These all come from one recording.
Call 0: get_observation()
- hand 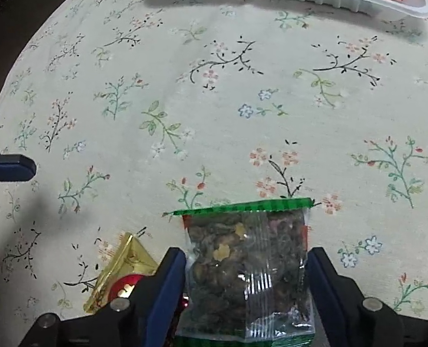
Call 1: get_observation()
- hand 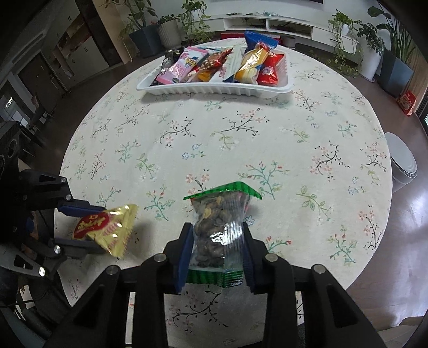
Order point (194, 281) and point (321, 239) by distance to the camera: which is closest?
Point (194, 281), by the look of it.
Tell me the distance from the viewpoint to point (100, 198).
Depth: 185 millimetres.
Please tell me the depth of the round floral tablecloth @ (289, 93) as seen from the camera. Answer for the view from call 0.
Looks like 151 millimetres.
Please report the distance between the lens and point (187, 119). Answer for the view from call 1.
215 millimetres or so.
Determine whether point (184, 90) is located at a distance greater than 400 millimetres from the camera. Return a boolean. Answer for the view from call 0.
False
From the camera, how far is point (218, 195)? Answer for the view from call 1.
120 millimetres from the camera.
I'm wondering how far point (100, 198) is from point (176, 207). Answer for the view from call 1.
~121 millimetres
